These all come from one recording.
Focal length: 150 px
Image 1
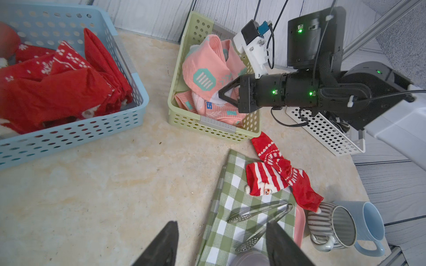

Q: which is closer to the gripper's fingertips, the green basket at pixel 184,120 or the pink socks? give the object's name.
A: green basket
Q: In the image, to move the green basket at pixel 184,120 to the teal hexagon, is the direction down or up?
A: up
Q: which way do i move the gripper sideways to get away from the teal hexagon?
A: right
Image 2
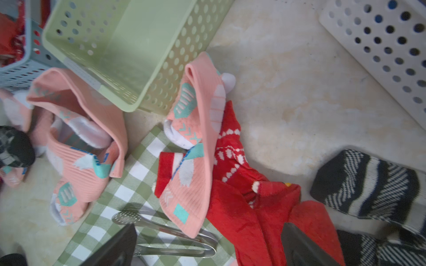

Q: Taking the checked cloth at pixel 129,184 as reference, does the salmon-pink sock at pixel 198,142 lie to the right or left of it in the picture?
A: right
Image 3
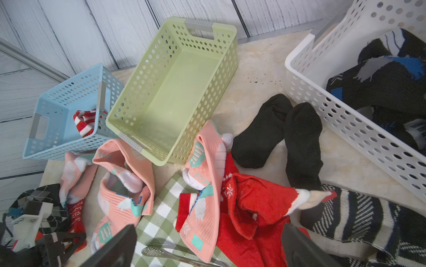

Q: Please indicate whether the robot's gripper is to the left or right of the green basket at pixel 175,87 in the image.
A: right
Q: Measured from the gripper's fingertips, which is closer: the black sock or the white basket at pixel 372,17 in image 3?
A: black sock
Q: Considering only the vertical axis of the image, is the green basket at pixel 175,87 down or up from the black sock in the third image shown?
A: up
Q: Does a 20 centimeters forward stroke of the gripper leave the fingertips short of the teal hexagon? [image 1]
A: yes
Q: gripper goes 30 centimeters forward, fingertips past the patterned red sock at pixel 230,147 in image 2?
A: yes
